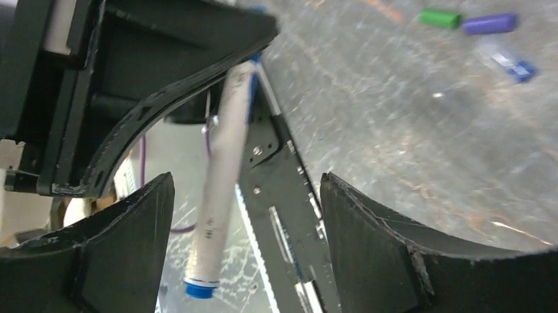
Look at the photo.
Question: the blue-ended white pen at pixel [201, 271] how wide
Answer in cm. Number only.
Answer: 1.4

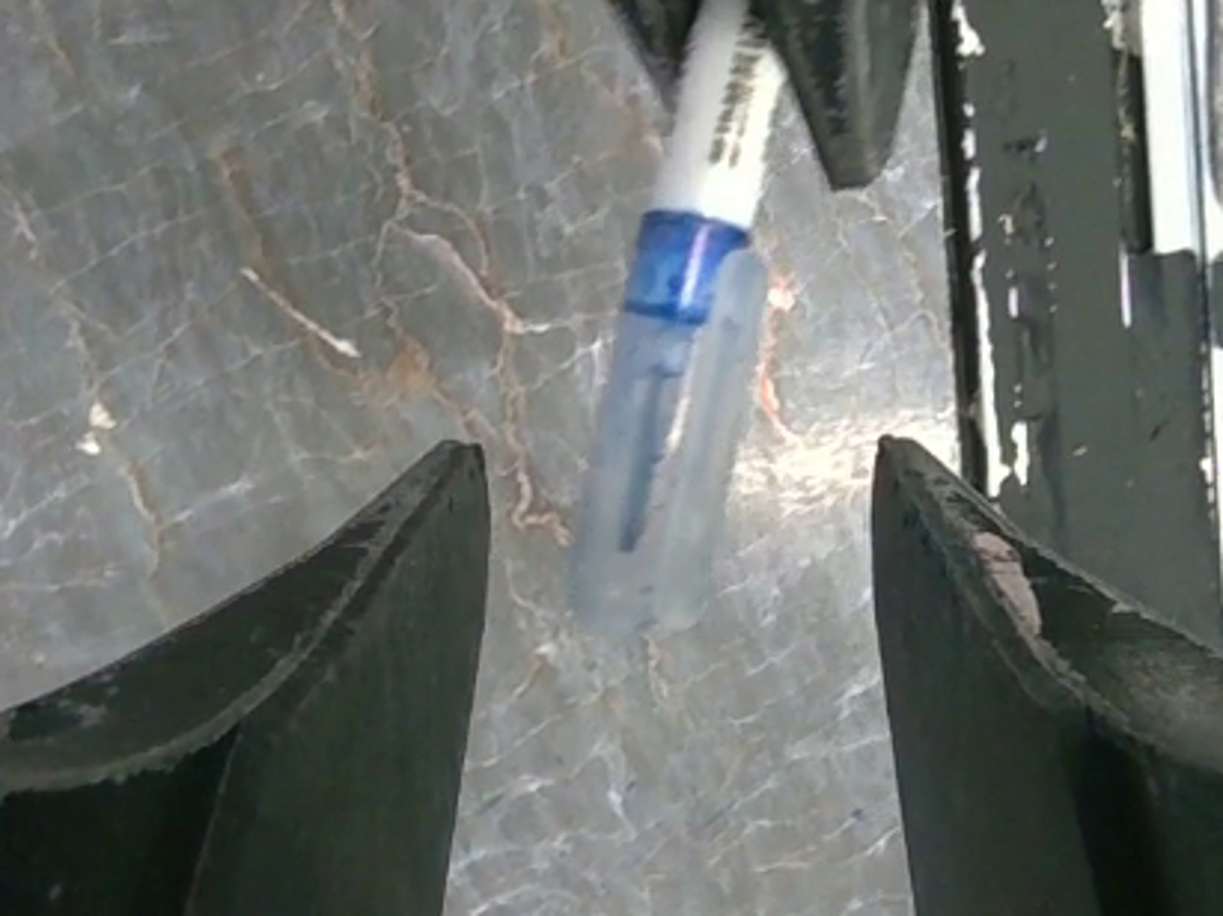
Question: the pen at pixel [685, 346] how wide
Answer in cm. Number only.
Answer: 1.4

